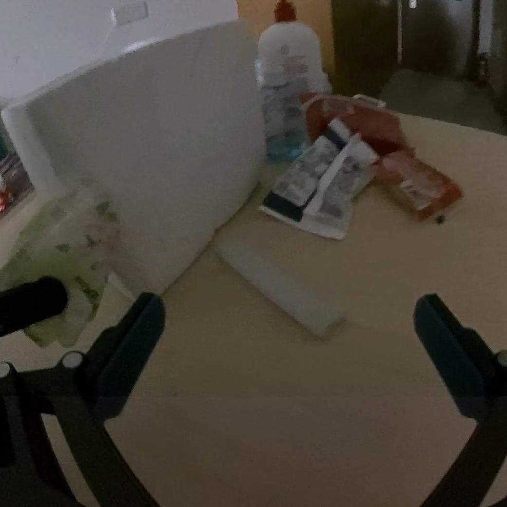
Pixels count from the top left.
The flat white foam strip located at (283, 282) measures 1.0 inches across.
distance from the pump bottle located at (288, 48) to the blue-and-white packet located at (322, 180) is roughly 7.0 inches
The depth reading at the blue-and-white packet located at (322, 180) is 10.3 inches.
